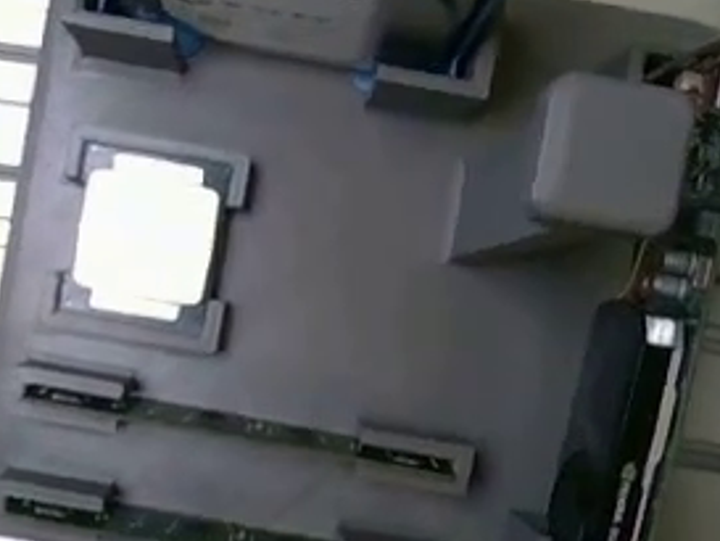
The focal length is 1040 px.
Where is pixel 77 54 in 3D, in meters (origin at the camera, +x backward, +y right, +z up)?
(-0.337, -0.092, 0.070)

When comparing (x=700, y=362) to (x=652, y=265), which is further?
(x=700, y=362)

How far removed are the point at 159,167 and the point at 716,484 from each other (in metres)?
0.213

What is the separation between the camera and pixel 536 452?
34.2 cm

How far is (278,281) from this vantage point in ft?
1.112

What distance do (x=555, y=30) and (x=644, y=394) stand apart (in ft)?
0.441

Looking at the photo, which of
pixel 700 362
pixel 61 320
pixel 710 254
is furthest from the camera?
pixel 700 362

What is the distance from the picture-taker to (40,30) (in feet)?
1.132

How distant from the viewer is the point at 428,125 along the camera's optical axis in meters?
0.346

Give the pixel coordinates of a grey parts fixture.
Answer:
[325,315]

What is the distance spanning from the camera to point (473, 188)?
323 millimetres

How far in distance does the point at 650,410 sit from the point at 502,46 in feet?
0.444

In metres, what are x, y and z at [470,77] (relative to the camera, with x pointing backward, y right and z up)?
(-0.313, 0.031, 0.055)

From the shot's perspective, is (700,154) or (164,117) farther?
(164,117)

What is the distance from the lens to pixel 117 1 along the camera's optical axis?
313 mm

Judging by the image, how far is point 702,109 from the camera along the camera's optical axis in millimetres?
284

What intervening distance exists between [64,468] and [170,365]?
49mm

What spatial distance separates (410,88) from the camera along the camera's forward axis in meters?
0.311
